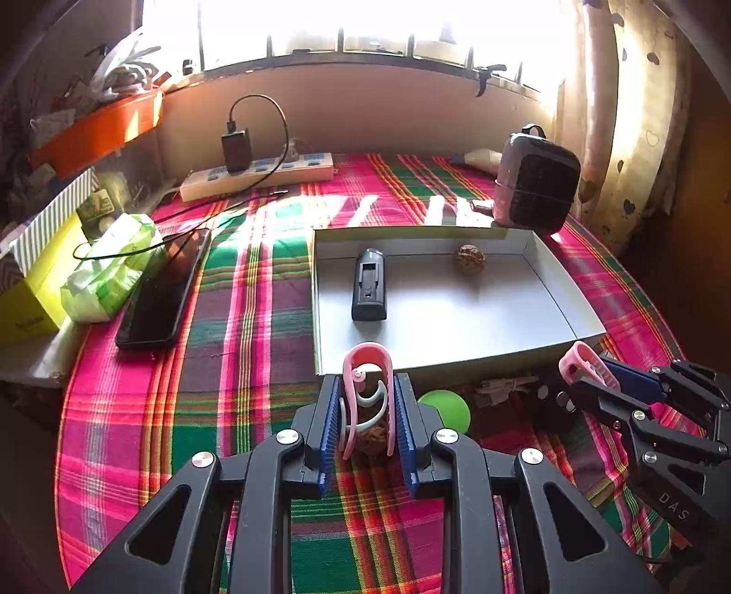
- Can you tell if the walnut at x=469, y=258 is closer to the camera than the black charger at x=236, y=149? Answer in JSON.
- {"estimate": true}
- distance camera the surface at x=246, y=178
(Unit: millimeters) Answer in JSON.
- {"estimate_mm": 364}
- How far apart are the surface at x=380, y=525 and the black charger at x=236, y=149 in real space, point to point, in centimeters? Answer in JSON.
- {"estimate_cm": 47.4}
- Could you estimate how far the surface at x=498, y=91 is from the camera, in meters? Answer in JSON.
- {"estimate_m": 0.435}
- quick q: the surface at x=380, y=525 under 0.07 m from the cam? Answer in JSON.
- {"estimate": false}
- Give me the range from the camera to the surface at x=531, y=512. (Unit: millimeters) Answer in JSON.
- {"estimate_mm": 45}
